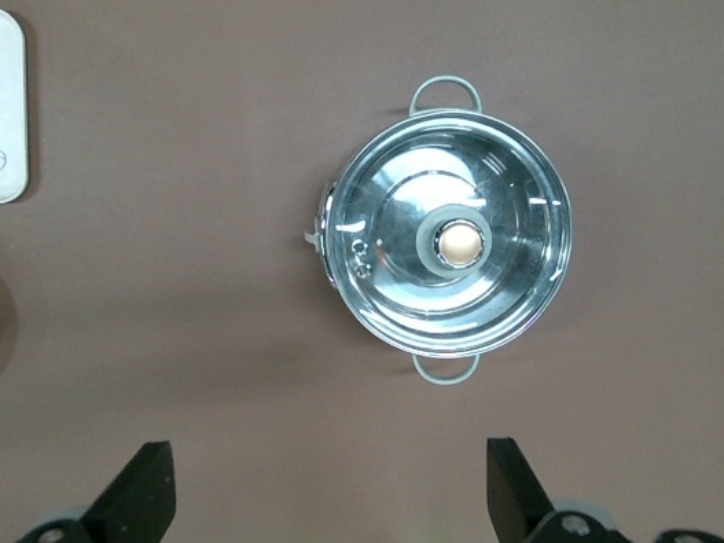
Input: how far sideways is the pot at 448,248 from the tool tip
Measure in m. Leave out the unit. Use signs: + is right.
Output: +0.087
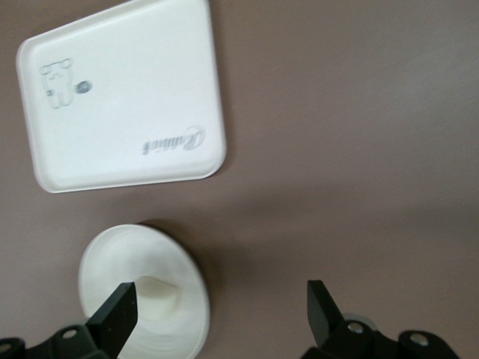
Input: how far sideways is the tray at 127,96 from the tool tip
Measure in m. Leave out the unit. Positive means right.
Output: -0.131
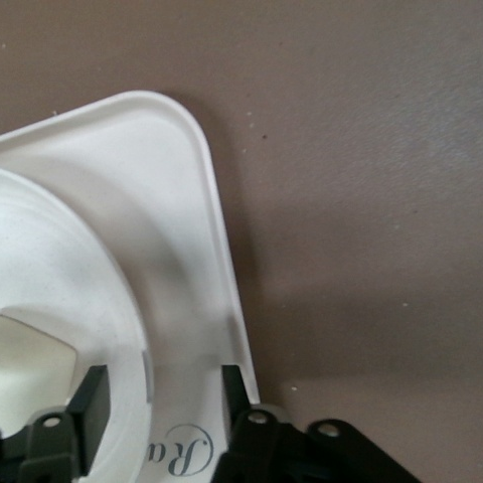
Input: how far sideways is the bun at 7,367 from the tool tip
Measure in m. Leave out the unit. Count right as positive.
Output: -0.070
